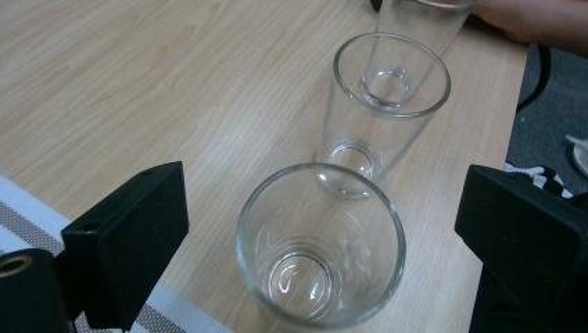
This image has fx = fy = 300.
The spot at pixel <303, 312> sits 19.5 cm from the camera.
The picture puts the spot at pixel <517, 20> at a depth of 32.8 cm.
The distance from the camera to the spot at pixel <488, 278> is 21.6 cm.
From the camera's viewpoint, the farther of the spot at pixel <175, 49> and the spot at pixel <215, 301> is the spot at pixel <175, 49>.
